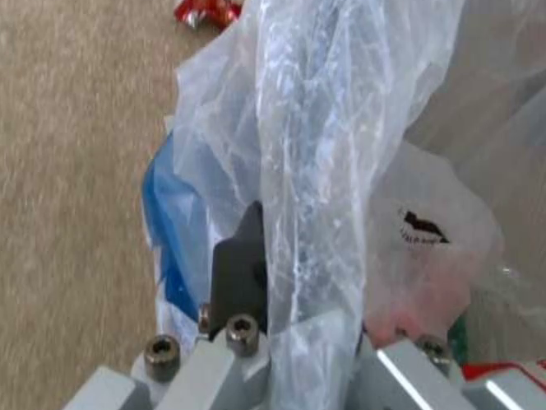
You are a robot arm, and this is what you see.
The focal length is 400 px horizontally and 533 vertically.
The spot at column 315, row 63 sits 4.3 inches from the camera.
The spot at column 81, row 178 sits 13.3 inches from the camera.
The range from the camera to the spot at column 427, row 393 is 3.2 inches.
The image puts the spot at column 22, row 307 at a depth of 11.4 inches.
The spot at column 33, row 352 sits 11.1 inches from the camera.
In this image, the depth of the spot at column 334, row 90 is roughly 4.2 inches.
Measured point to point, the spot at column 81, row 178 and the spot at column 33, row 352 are 4.6 inches apart.
